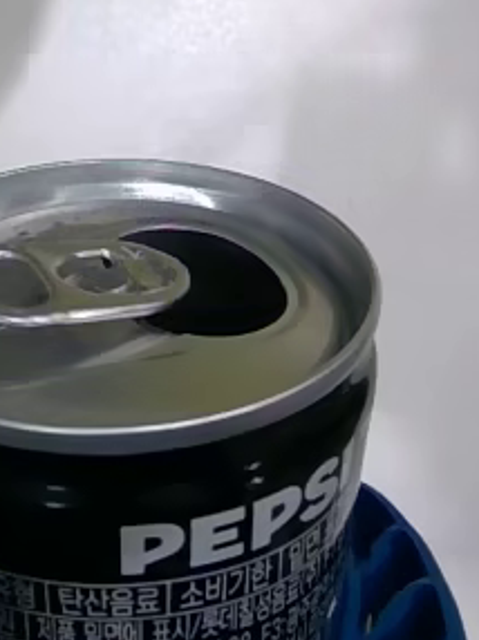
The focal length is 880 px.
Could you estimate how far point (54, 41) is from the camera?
0.317 meters

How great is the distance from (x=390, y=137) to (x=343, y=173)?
2.3 centimetres

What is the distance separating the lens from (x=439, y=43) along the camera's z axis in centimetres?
34.3

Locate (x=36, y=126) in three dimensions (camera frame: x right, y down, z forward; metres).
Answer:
(-0.075, -0.072, 0.316)

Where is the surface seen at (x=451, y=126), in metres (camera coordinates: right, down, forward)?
(0.081, -0.075, 0.344)

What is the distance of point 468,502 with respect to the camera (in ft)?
1.134

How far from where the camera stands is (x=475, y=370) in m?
0.346

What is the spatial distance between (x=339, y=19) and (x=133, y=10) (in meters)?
0.080

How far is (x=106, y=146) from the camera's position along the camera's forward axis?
32.0 cm

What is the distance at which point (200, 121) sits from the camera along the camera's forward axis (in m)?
0.327

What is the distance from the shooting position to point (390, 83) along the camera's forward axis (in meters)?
0.339

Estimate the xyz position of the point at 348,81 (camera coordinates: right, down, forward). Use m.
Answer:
(0.042, -0.092, 0.336)

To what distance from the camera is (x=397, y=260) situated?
1.116ft

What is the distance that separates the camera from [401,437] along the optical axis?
341 millimetres
